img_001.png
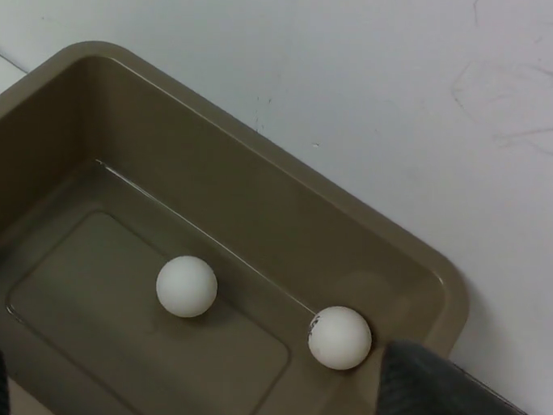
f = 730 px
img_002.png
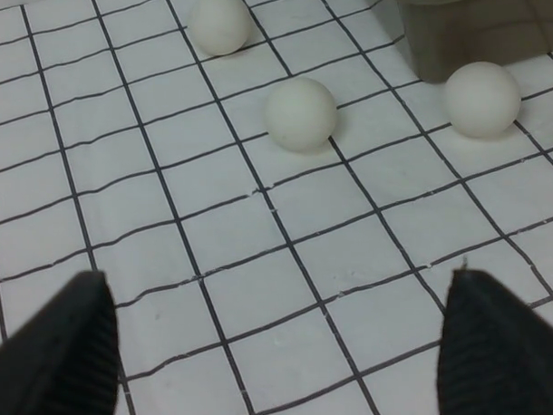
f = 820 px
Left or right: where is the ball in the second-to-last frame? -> left
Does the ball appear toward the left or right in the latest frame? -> right
